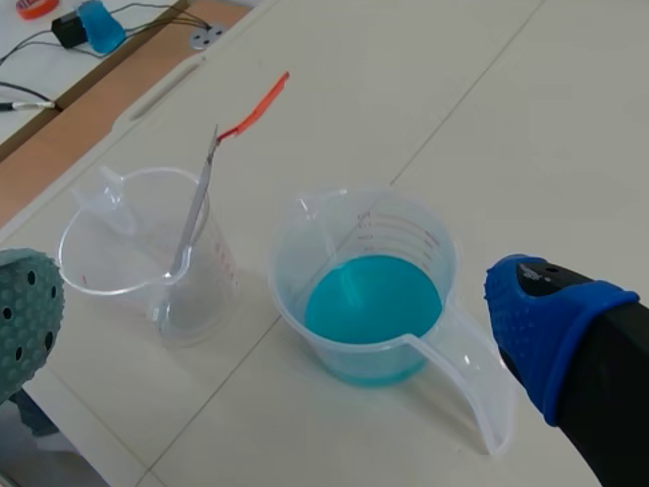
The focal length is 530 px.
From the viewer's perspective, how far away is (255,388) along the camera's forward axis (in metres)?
0.330

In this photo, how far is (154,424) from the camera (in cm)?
32.9

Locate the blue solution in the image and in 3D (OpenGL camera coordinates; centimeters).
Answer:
[371,300], at (2.8, -3.4, -31.4)

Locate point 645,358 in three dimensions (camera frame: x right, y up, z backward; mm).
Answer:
(45, -16, -72)

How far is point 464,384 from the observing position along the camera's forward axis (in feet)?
0.736

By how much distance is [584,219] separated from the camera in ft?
1.173

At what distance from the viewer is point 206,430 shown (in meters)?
0.321

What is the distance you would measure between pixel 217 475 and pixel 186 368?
0.246 feet

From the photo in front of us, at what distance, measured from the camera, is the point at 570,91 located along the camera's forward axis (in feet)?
1.396

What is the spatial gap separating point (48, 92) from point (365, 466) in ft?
3.049

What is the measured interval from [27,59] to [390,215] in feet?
3.385

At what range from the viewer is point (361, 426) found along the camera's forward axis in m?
0.305

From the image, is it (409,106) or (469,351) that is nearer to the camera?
(469,351)

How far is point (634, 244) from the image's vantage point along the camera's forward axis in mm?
340

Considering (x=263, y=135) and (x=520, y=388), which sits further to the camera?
(x=263, y=135)

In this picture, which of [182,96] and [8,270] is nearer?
[8,270]

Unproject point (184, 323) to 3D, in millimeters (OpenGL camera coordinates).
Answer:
(-91, -52, -341)

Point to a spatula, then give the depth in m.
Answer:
(194, 224), 0.284 m

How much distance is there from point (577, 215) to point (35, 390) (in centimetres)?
39.8
